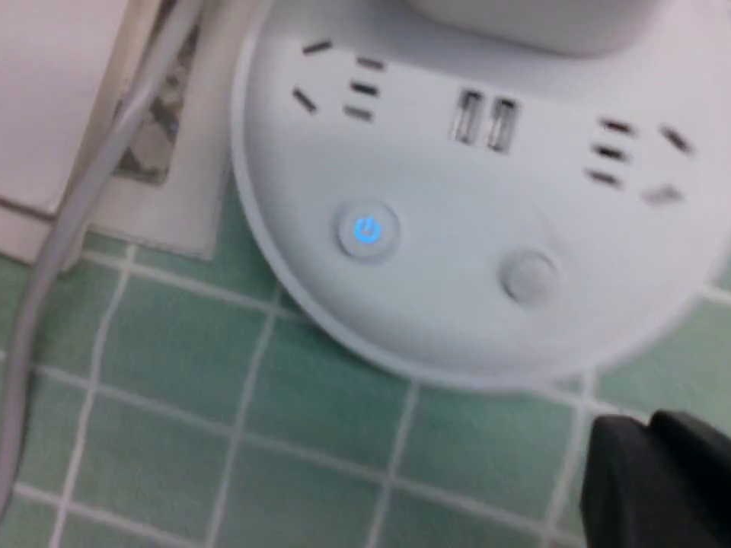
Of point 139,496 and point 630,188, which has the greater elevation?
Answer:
Point 630,188
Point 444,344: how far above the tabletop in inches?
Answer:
1.0 in
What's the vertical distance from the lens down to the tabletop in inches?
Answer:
8.0 in
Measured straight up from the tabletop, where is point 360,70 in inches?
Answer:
1.0 in
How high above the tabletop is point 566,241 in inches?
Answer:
1.1 in
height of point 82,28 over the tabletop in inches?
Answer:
1.2 in
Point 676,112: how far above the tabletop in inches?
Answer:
1.1 in
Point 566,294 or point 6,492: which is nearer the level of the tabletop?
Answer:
Point 6,492
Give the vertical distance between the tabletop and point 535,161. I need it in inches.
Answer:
1.1 in
